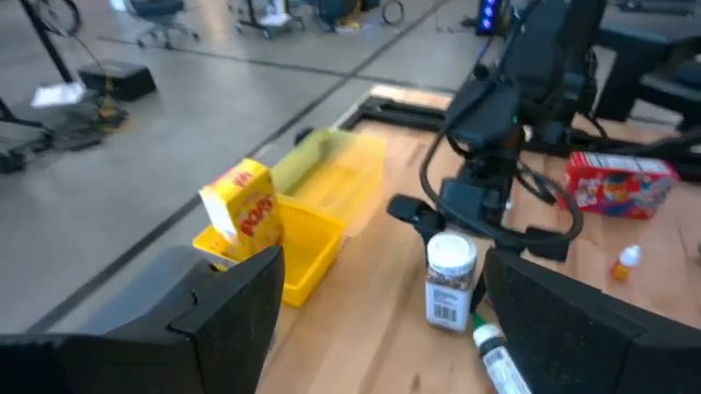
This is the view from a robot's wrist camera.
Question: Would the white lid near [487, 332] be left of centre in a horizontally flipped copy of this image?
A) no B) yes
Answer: B

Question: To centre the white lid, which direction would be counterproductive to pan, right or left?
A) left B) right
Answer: A

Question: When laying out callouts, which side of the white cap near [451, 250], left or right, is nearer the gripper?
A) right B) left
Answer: B

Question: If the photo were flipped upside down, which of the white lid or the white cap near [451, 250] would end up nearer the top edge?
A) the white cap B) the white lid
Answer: B

